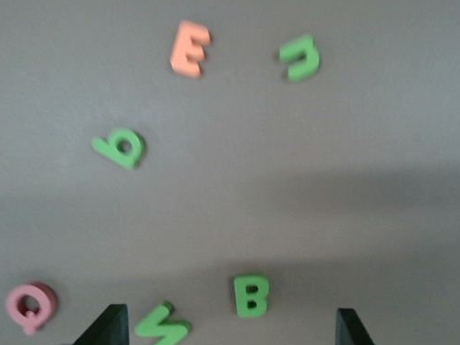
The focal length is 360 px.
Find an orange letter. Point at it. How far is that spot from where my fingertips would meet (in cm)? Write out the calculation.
Where the fingertips would meet: pixel (232, 324), depth ≈ 16.4 cm
Orange letter: pixel (188, 54), depth ≈ 24.1 cm
Forward = object depth - fingertip depth = 24.1 - 16.4 = 7.7 cm
Right of the fingertips ≈ -3.5 cm
Down from the fingertips ≈ -15.6 cm
Total distance = √(forward² + right² + down²) = √(7.7² + (-3.5)² + (-15.6)²) = 17.7 cm
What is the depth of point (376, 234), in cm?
26.3
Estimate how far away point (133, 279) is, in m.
0.266
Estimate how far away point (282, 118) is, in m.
0.253
